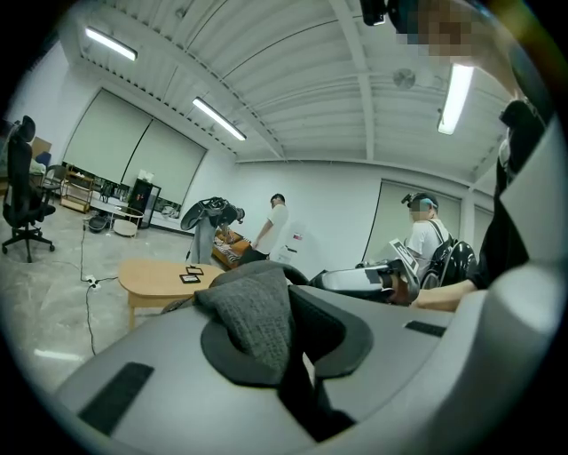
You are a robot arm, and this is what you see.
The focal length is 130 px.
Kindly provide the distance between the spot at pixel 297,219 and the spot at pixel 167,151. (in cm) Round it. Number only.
359
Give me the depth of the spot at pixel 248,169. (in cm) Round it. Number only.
360
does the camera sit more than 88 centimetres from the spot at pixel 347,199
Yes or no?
Yes.
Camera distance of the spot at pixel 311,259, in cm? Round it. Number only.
219
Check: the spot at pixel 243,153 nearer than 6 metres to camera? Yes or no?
Yes.
